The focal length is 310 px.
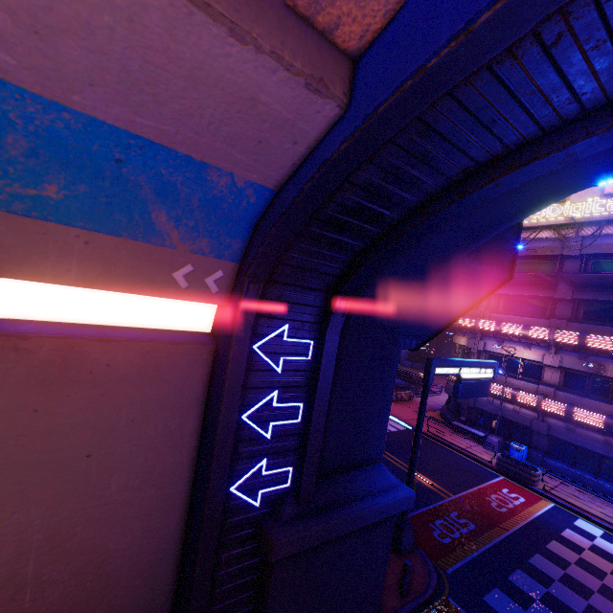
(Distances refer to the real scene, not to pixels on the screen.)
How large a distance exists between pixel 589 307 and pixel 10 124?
2807cm

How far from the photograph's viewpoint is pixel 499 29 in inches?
90.2

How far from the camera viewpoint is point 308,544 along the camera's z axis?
21.2ft

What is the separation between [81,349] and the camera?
15.8 ft

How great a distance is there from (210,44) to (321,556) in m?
9.31

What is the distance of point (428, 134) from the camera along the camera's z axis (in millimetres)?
3674

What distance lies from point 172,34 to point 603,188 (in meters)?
26.4

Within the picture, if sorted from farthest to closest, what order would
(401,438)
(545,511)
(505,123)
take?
1. (401,438)
2. (545,511)
3. (505,123)

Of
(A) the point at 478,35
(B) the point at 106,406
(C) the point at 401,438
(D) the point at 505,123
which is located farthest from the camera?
(C) the point at 401,438

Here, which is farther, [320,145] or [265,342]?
[265,342]

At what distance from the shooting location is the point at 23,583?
4750 mm

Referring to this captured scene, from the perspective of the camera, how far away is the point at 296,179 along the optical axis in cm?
421

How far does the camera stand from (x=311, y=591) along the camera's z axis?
705 cm

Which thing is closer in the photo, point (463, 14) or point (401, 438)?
point (463, 14)

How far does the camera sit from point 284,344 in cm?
639

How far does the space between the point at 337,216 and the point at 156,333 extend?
3.87 meters

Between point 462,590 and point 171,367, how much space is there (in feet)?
40.8

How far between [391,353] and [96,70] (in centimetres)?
778

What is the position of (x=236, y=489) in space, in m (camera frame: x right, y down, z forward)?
(-1.40, 3.66, 6.11)

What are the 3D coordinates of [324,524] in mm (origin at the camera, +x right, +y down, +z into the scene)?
(385, 4735, 6660)

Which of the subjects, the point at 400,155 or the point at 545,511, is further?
the point at 545,511

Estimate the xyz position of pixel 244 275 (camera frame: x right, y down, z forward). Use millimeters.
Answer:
(-1069, -539, 5305)

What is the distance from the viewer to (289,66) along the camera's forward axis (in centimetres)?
298
